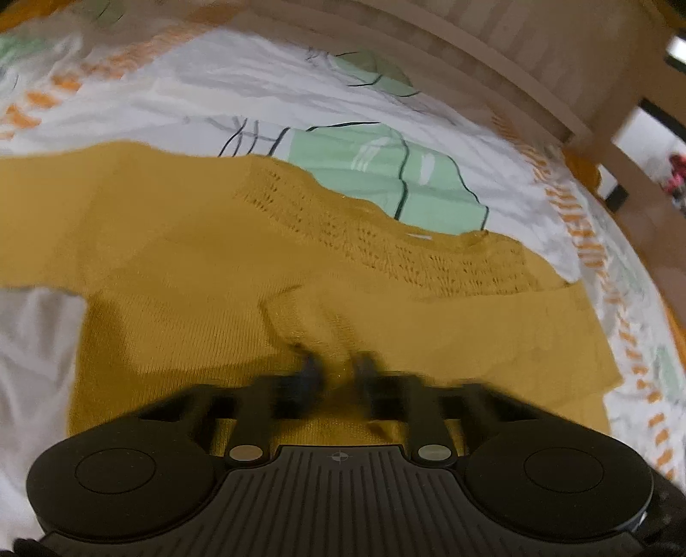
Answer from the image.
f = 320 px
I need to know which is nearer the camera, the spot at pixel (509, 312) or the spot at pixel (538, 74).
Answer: The spot at pixel (509, 312).
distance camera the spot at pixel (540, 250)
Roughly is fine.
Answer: 33cm.
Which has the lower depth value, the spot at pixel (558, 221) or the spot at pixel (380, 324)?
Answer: The spot at pixel (380, 324).
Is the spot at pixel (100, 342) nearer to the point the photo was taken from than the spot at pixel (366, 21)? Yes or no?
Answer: Yes.
